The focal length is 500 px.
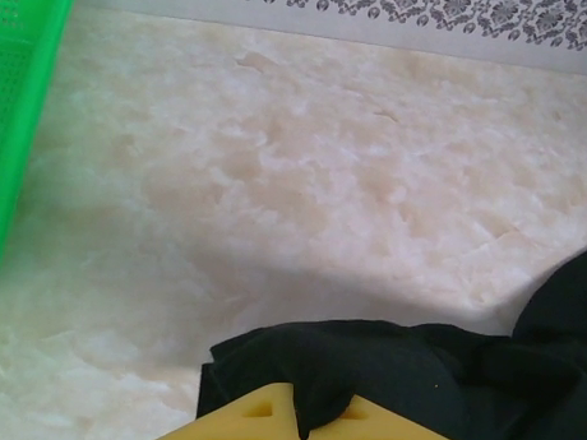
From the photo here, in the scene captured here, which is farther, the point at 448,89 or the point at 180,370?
the point at 448,89

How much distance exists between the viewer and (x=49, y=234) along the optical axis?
1.329 ft

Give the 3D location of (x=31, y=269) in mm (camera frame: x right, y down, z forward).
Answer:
(-202, 38, 387)

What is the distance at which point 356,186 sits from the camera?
19.27 inches

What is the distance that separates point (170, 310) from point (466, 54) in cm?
47.9

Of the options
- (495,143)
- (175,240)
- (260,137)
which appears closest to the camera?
(175,240)

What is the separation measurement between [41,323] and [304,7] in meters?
0.42

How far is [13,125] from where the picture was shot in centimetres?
33.5

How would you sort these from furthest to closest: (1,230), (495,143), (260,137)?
(495,143)
(260,137)
(1,230)

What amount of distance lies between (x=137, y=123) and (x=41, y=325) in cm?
20.7

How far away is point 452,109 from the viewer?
575mm

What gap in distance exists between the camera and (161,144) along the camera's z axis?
471 mm

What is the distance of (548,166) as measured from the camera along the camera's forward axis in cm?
55.7

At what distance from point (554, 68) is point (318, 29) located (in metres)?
0.32

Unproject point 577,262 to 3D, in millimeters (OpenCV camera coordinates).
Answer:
(277, 41, 483)

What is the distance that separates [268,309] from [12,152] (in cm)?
21.5

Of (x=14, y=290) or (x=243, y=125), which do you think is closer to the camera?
(x=14, y=290)

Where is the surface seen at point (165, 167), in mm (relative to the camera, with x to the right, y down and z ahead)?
(-117, -47, 459)

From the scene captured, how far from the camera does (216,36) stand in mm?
562

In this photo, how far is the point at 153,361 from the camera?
36.8 centimetres

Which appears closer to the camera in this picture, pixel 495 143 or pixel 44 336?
pixel 44 336

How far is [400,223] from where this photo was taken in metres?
0.48

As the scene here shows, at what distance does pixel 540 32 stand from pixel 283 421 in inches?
25.93
